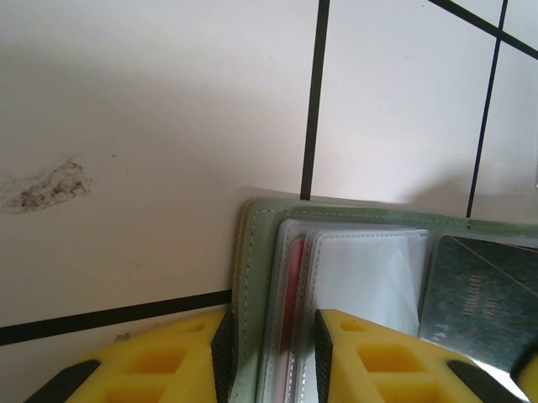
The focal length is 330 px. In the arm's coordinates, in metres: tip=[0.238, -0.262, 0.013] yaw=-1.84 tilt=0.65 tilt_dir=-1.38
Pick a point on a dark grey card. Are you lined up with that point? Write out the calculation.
Dark grey card: at (479, 294)
Going straight down, the gripper lands at: (272, 324)
Error right in the picture ≈ 0.072 m
Error up in the picture ≈ -0.002 m
Picture right, in the arm's axes = (cos(yaw), sin(yaw)) = (cos(-1.84), sin(-1.84)) = (-0.266, -0.964)
Picture up, in the arm's axes = (-sin(yaw), cos(yaw)) = (0.964, -0.266)
Move = error right × picture right + error up × picture up = 0.072 × (-0.266, -0.964) + (-0.002) × (0.964, -0.266) = (-0.021, -0.069) m
New position = tip + move = (0.238, -0.262) + (-0.021, -0.069) = (0.217, -0.331) m
Length of the move = √((-0.021)² + (-0.069)²) = 0.072 m
Lined up (within 0.02 m)? 0.072 ≥ 0.02, so no
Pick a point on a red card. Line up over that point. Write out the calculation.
Red card: at (294, 285)
Going straight down, the gripper lands at: (272, 324)
Error right in the picture ≈ 0.006 m
Error up in the picture ≈ 0.011 m
Picture right, in the arm's axes = (cos(yaw), sin(yaw)) = (cos(-1.84), sin(-1.84)) = (-0.266, -0.964)
Picture up, in the arm's axes = (-sin(yaw), cos(yaw)) = (0.964, -0.266)
Move = error right × picture right + error up × picture up = 0.006 × (-0.266, -0.964) + 0.011 × (0.964, -0.266) = (0.009, -0.009) m
New position = tip + move = (0.238, -0.262) + (0.009, -0.009) = (0.247, -0.271) m
Length of the move = √(0.009² + (-0.009)²) = 0.013 m
Already lined up (within 0.02 m)? 0.013 < 0.02, so yes
